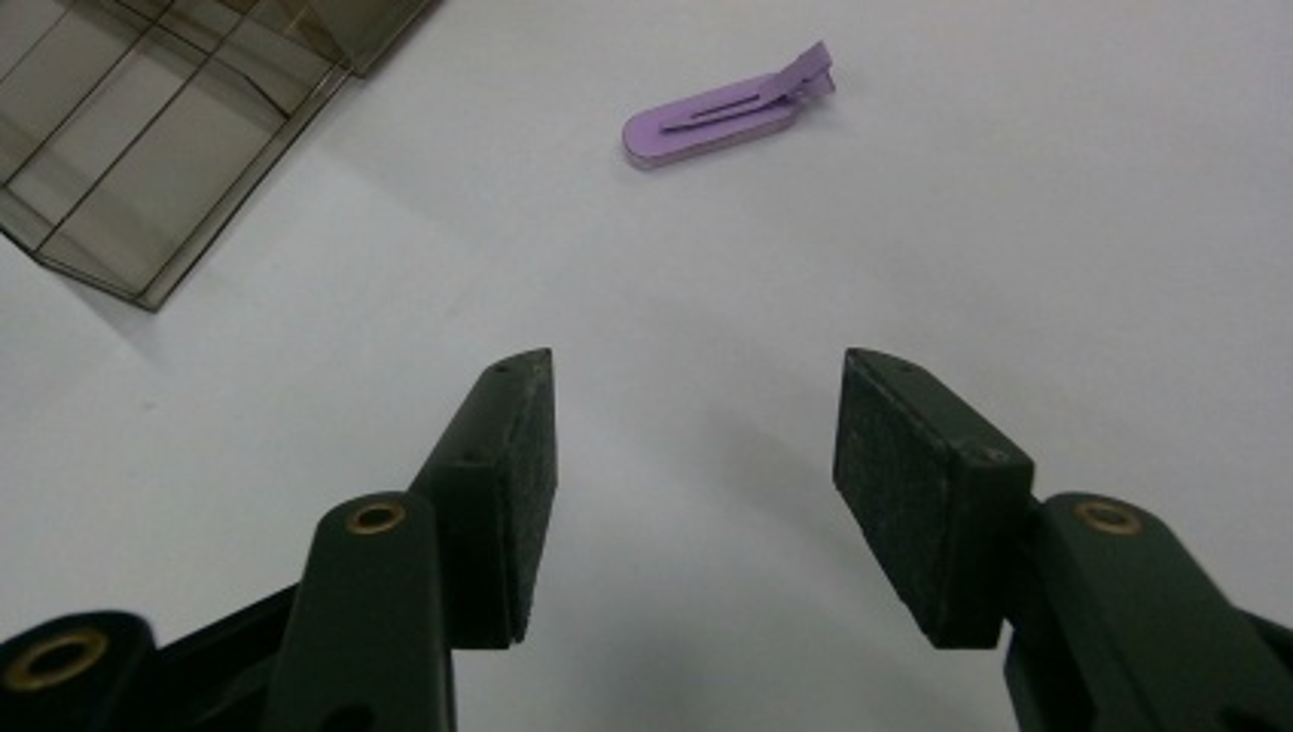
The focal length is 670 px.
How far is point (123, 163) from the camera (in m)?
0.195
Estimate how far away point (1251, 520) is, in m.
0.122
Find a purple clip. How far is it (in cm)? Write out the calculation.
Pixel: (748, 111)
Edge pixels: (630, 152), (827, 76)
Span in pixels = √((827 − 630)² + (152 − 76)²) = 211 px
Physical span ≈ 5.0 cm
Depth = focal length × physical span ÷ span in pixels = 670 × 5.0 ÷ 211 = 15.9 cm
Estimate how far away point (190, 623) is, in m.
0.146
